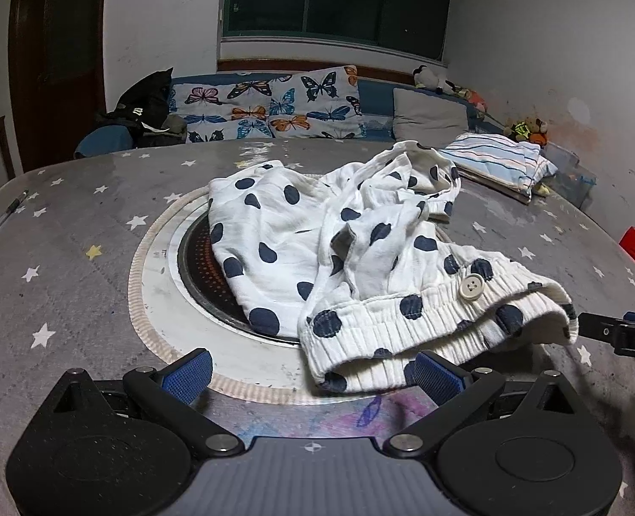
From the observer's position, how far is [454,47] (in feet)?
7.477

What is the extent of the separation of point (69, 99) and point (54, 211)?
224.4 cm

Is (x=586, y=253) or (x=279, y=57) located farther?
(x=279, y=57)

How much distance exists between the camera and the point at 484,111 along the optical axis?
6.197 ft

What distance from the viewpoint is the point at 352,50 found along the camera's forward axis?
2.199 metres

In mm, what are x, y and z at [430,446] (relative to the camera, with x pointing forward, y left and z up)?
(57, -25, -40)

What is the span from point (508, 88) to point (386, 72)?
0.988 m

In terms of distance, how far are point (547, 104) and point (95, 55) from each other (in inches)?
122.27

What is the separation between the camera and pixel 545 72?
145.5cm

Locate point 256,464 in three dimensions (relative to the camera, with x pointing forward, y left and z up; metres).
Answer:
(0.052, 0.012, -0.040)

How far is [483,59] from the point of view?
79.37 inches

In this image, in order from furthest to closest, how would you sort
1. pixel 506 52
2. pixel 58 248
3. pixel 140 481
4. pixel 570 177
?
pixel 506 52
pixel 570 177
pixel 58 248
pixel 140 481

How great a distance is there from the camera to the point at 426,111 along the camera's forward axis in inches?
68.38

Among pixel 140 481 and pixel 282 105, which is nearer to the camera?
pixel 140 481

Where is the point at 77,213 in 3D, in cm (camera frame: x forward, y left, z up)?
(26.9, 25.8, 5.2)

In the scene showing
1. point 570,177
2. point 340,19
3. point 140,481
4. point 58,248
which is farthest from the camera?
point 340,19

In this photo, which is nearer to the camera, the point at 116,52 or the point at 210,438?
the point at 210,438

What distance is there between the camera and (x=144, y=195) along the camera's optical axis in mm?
306

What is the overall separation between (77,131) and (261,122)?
148.6 cm

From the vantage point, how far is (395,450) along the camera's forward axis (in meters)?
0.056

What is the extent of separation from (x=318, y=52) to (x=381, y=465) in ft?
8.881

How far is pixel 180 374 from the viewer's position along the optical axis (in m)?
0.104
